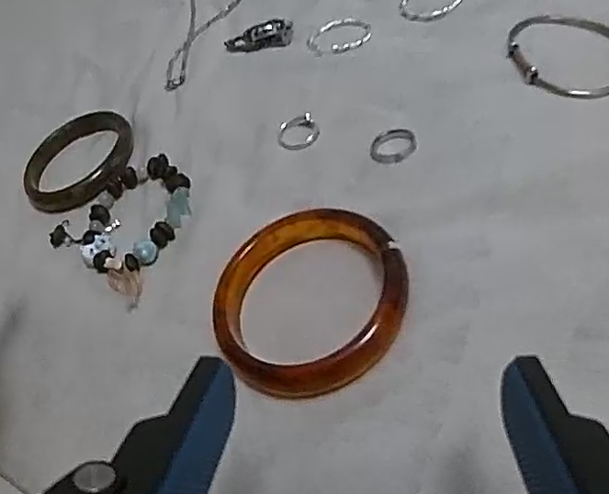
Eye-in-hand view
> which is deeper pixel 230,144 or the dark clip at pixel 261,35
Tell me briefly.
The dark clip at pixel 261,35 is the farther one.
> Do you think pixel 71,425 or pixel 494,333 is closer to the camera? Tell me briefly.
pixel 494,333
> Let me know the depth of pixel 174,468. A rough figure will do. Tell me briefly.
Looks like 8 cm.
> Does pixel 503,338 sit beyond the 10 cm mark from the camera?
Yes
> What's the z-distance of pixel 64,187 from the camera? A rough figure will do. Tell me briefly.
About 29 cm.
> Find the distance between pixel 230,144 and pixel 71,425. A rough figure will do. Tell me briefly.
They're about 15 cm apart.
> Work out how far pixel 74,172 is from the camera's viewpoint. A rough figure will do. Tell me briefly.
It's roughly 31 cm from the lens.
